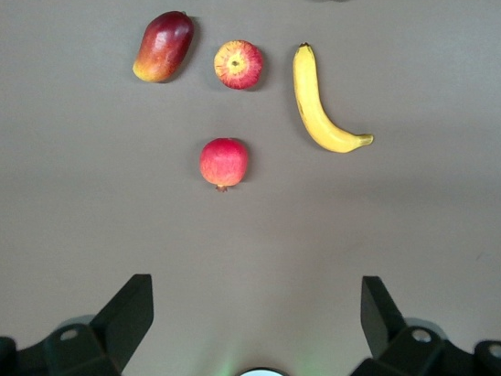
The gripper's vertical error to the apple at (238, 62), expressed in its own frame, is 17.3 cm up.
To be level with the apple at (238, 62), the gripper must still advance 37.0 cm.
Horizontally, the apple at (238, 62) is offset from the gripper to the left.
